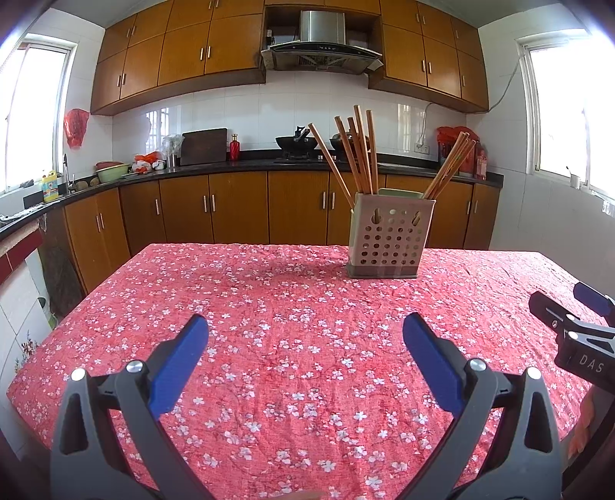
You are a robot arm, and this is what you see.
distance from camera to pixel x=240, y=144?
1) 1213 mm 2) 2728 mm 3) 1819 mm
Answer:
3
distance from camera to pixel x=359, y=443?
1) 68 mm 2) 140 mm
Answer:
2
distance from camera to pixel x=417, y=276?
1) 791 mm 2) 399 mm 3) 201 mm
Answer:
2
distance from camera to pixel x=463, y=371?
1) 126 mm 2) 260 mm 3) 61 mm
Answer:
3
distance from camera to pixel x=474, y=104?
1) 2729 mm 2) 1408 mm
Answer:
2
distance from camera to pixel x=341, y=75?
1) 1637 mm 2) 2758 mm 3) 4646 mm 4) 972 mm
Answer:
1
